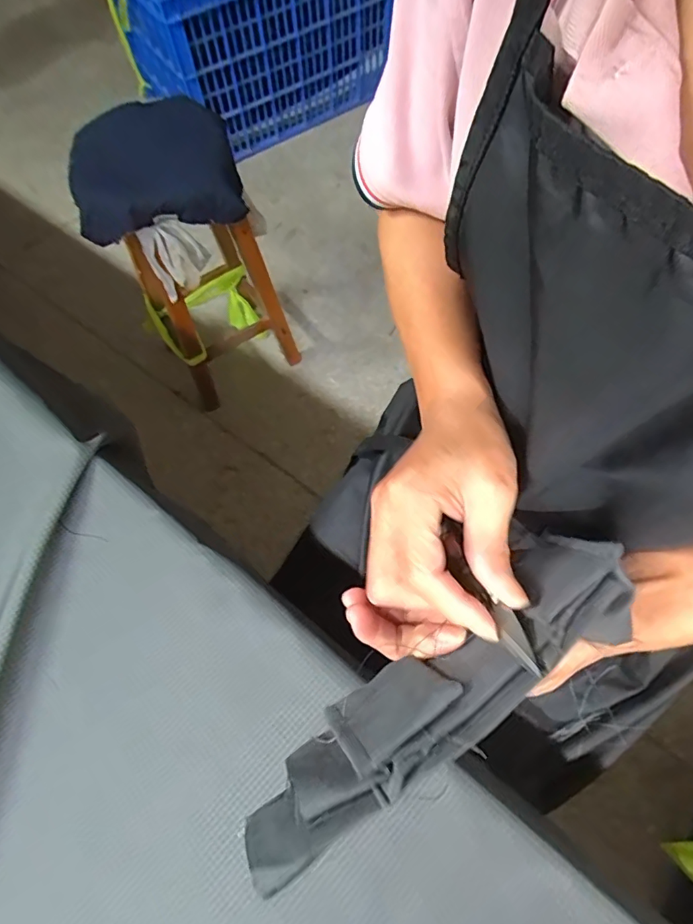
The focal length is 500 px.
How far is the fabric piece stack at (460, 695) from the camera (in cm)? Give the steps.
Edges: (244, 836), (621, 549)
Real size ≈ 20.3 cm
Apparent size = √((621 - 244)² + (836 - 549)²) = 474 px
Depth = focal length × real size / apparent size = 500 × 20.3 / 474 = 21.4 cm
